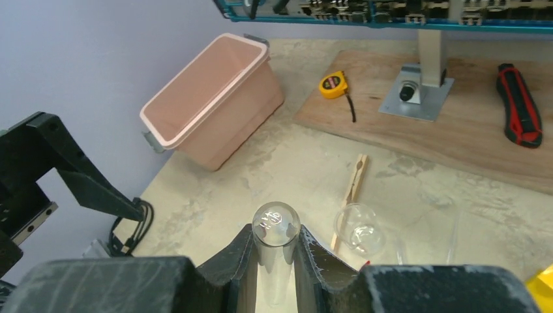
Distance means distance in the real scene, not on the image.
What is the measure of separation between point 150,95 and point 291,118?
363 mm

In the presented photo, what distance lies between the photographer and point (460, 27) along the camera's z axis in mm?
222

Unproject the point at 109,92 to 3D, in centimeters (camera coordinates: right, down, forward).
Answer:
(-38.7, -15.1, 63.3)

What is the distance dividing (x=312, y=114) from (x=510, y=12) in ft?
1.371

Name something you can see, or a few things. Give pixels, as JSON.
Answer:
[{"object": "small clear beaker", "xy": [358, 228]}, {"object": "wide clear glass tube", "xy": [276, 223]}]

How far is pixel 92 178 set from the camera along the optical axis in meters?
0.258

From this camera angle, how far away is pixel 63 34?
544 mm

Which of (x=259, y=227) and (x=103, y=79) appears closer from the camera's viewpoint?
(x=259, y=227)

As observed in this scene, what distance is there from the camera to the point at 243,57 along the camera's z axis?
701 millimetres

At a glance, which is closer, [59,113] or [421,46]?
[421,46]

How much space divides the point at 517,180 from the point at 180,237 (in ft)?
1.926

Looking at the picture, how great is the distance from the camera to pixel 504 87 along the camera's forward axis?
0.430 m

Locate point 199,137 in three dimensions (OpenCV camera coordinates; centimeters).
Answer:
(-16.4, -4.5, 56.3)

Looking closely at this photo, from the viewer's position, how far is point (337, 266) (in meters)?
0.082

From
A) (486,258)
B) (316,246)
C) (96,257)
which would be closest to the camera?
(316,246)

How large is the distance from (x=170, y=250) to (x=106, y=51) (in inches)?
17.63

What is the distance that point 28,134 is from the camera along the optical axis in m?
0.232

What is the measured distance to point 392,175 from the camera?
1.524 feet
